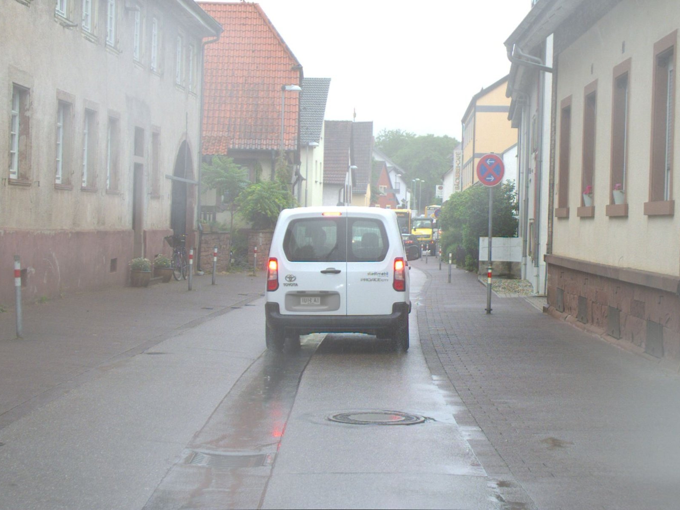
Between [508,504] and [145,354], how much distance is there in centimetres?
932

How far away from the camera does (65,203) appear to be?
25.4 metres

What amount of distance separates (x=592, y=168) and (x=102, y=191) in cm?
987

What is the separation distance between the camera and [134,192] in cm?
3128

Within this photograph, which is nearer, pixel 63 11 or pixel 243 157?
pixel 63 11

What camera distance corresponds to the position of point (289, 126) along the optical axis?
52.8 m

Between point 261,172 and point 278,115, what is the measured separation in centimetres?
229

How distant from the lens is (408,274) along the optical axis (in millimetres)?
17277

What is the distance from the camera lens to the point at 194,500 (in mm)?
8182

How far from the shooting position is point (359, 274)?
17.2 metres

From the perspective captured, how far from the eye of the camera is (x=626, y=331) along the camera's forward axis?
64.6ft

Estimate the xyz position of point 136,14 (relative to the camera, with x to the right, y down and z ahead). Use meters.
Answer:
(-4.36, -5.13, 31.23)

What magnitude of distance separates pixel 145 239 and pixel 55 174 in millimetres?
7578

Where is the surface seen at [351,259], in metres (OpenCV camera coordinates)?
(0.13, 0.05, 17.33)

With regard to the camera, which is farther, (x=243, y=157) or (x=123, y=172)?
(x=243, y=157)

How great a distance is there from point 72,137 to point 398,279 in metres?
11.2

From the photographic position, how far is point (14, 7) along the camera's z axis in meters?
22.4

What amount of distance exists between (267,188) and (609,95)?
28767mm

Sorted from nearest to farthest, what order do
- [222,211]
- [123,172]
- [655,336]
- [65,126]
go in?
[655,336]
[65,126]
[123,172]
[222,211]

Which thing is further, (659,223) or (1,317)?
(1,317)

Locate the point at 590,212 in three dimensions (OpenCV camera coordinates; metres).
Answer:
(4.00, -0.68, 23.27)

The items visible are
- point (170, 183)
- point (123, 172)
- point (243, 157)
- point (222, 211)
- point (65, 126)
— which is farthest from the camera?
point (222, 211)

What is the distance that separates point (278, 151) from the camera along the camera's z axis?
171ft
